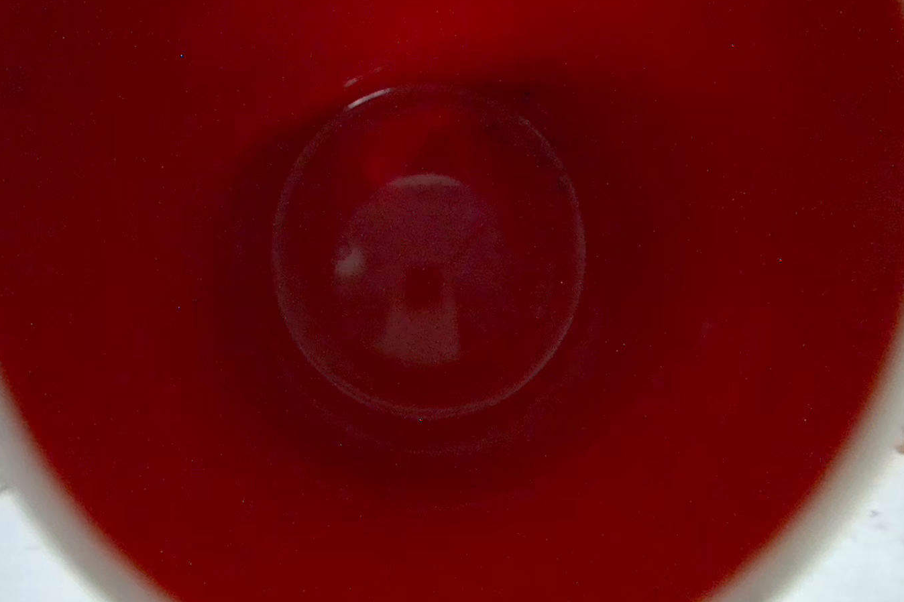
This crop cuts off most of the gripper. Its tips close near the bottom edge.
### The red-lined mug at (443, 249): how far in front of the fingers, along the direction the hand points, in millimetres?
47

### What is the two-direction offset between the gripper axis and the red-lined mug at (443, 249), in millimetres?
right: 5 / up: 50

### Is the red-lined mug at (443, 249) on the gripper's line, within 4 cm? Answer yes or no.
no

